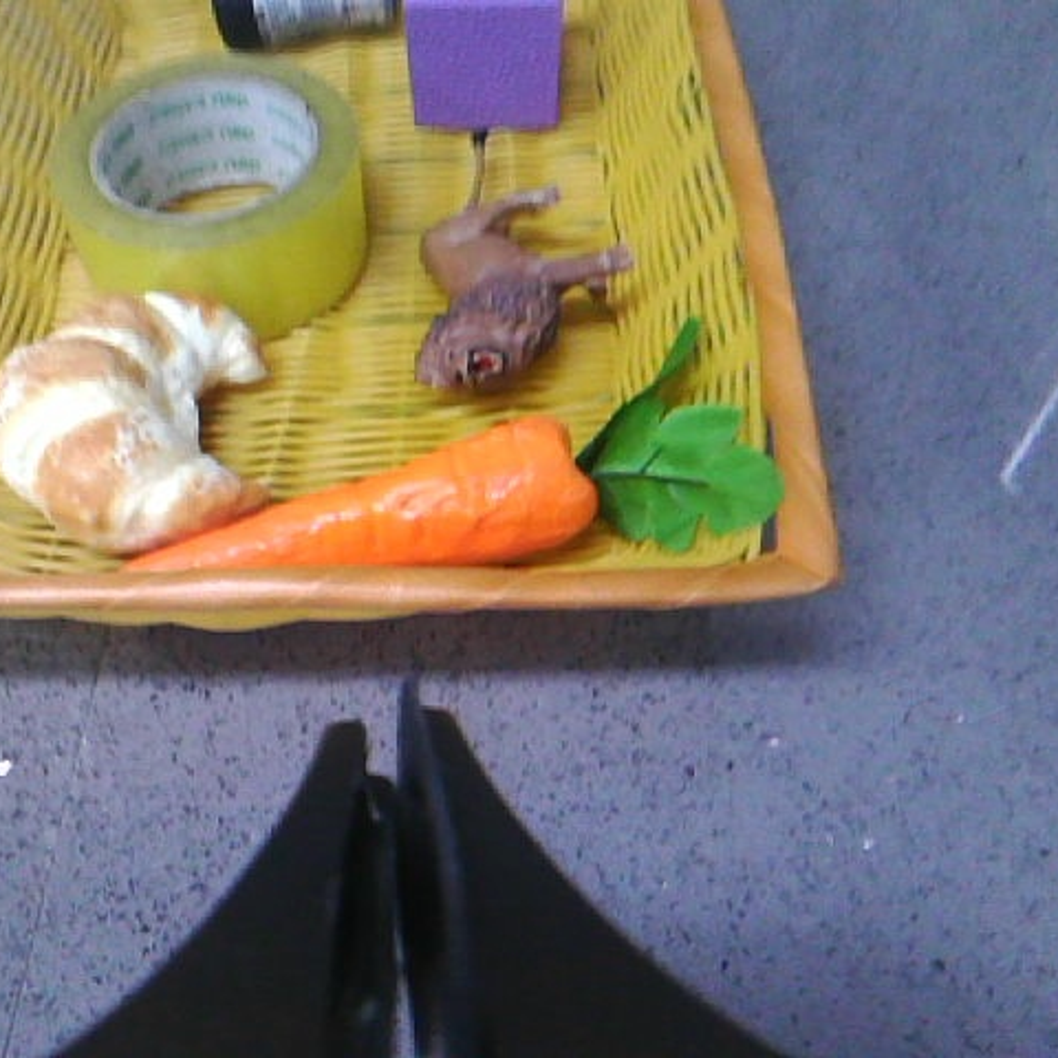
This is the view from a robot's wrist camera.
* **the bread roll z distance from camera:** 31.4 cm
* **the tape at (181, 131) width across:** 10.1 cm
